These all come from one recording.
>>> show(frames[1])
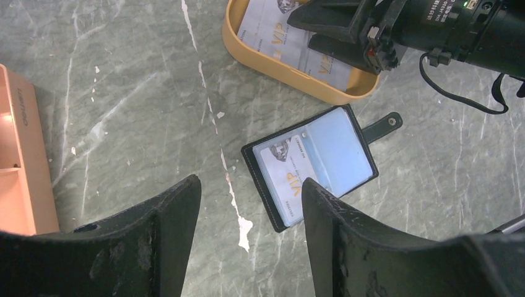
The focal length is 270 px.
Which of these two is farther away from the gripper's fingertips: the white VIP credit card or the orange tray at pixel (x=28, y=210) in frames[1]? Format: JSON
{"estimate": "orange tray"}

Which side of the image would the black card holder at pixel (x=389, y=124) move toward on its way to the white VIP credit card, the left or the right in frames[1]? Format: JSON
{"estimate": "left"}

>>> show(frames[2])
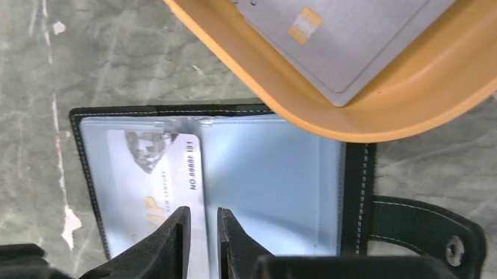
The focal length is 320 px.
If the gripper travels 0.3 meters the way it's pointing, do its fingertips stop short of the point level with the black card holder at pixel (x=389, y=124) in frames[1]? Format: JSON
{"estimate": false}

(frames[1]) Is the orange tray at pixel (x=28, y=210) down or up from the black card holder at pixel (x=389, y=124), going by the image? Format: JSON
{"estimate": "down"}

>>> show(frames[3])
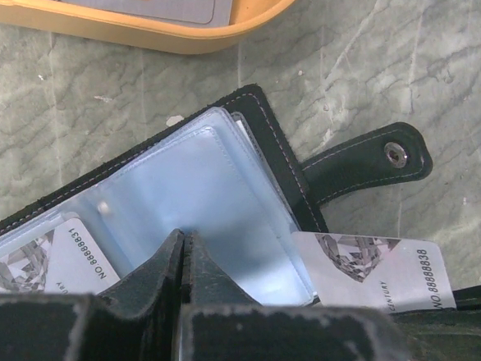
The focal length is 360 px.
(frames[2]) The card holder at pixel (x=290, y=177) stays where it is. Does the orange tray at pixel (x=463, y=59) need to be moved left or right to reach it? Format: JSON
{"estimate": "left"}

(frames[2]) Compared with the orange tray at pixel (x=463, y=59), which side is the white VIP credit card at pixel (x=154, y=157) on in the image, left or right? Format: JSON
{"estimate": "left"}

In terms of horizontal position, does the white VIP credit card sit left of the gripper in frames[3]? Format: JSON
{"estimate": false}

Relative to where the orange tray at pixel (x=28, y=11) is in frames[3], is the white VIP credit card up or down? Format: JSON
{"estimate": "down"}

